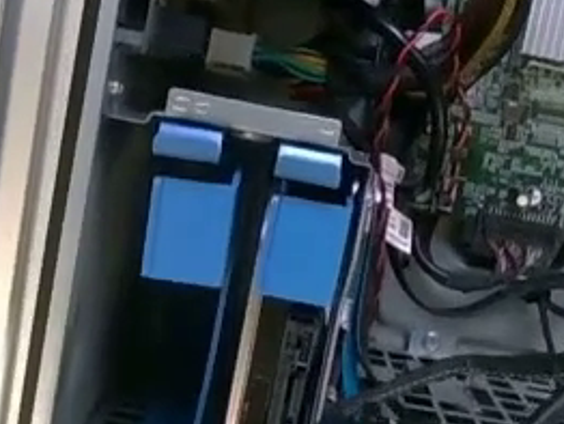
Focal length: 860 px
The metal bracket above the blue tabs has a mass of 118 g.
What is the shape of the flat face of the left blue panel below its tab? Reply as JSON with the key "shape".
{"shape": "rectangular"}
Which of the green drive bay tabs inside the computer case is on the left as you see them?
None; the tabs are blue, not green.
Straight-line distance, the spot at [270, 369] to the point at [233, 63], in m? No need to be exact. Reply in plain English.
The segment joining the spot at [270, 369] and the point at [233, 63] has a length of 0.10 meters.
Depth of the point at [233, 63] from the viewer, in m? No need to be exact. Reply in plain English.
The z-distance from the camera to the point at [233, 63] is 0.27 meters.
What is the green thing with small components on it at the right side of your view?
It is a circuit board, probably the computer's motherboard.
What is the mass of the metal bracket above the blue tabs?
118 g
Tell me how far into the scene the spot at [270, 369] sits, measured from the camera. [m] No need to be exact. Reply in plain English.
The range from the camera to the spot at [270, 369] is 0.23 meters.
